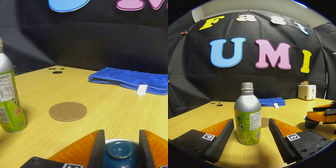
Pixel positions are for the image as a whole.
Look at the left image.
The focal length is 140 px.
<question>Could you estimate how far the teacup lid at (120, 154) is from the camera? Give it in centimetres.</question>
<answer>10.7</answer>
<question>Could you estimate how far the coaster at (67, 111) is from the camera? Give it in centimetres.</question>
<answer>35.2</answer>
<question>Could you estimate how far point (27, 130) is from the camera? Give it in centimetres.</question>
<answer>25.7</answer>
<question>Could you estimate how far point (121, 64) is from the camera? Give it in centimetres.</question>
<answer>66.5</answer>
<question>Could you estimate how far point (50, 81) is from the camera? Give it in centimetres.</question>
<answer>63.6</answer>
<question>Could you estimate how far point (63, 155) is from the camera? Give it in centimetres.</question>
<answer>9.7</answer>
